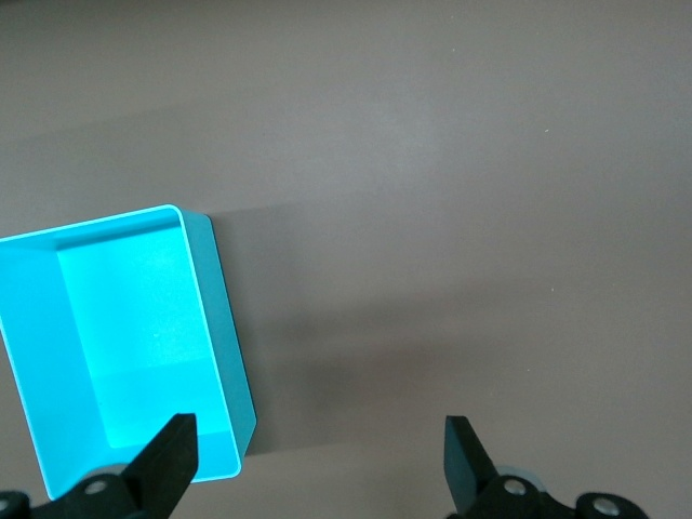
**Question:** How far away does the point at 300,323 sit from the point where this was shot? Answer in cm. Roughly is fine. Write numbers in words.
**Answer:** fifty-six centimetres

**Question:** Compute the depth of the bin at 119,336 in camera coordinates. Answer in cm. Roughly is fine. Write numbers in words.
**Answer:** fifty-seven centimetres

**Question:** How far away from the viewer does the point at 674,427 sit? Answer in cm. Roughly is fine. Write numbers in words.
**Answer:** fifty-five centimetres

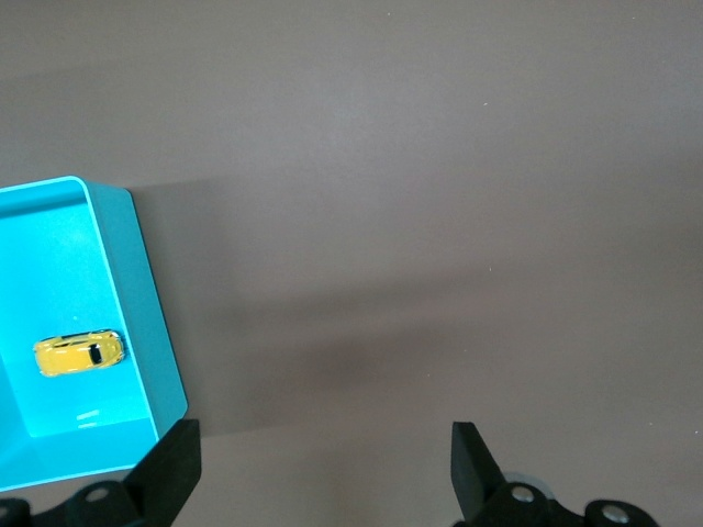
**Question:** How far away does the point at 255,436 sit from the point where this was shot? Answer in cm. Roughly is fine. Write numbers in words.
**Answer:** fifty-eight centimetres

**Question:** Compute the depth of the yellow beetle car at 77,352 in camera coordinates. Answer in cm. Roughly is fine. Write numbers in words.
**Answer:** fifty-one centimetres

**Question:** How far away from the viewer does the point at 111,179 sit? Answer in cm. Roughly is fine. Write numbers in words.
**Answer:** fifty-one centimetres

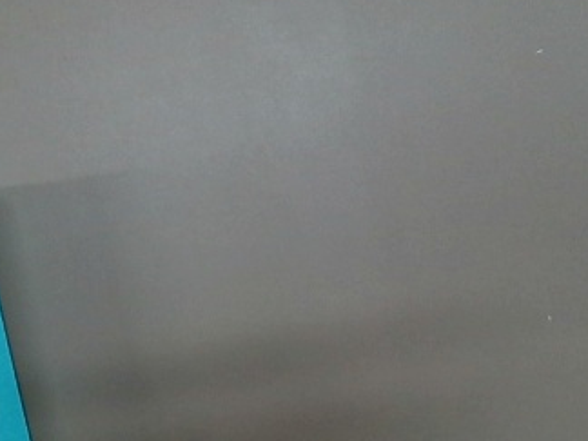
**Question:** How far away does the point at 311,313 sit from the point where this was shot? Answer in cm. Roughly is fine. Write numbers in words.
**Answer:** fifty-five centimetres

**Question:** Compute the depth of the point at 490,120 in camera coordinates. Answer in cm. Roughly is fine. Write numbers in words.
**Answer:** fifty-five centimetres

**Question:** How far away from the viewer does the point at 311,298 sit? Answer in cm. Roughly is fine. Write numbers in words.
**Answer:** fifty-five centimetres

